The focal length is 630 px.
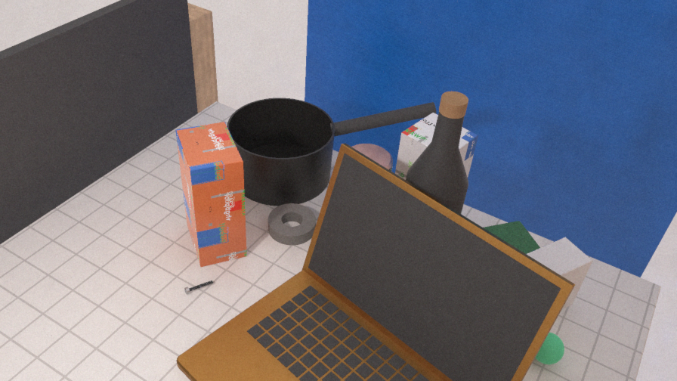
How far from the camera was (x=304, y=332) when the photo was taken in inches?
31.23

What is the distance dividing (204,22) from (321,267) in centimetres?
188.7

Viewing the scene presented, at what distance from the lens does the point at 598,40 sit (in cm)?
110.6

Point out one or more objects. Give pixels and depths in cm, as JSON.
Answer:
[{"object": "pot", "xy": [295, 138], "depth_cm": 110.3}, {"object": "box", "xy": [213, 192], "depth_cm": 80.7}, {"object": "ball", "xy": [551, 350], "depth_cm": 77.2}]

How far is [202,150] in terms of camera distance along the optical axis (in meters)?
0.80

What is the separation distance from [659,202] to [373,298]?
0.71 m

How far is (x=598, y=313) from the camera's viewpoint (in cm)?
86.7

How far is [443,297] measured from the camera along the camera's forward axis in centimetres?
73.3

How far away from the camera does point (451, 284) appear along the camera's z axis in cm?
72.3

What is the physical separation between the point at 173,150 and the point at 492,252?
62.0 centimetres

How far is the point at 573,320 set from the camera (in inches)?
33.62

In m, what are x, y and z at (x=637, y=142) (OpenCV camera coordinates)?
(0.554, -0.089, 1.166)

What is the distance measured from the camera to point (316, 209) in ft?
3.26

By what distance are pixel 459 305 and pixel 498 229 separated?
0.24 m

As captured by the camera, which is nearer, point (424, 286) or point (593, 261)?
point (424, 286)

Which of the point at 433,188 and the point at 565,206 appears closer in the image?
the point at 433,188

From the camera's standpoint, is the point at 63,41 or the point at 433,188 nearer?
the point at 433,188

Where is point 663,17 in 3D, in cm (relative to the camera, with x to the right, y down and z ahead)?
(53.3, -28.3, 103.2)
